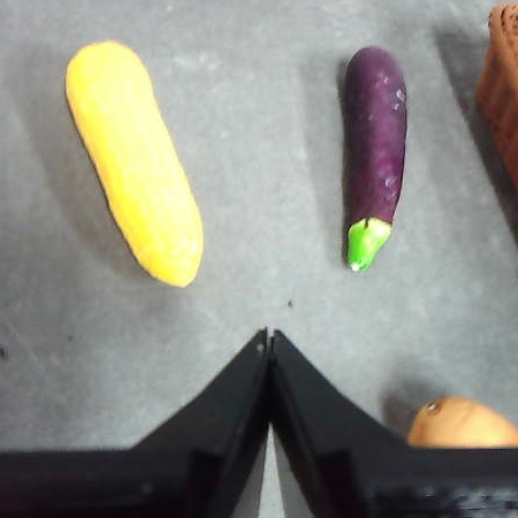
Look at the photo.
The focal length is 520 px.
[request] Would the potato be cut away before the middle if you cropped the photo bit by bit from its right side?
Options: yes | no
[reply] yes
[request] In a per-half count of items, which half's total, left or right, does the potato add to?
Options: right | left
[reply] right
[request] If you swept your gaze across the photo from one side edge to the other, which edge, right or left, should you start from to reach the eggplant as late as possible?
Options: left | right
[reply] left
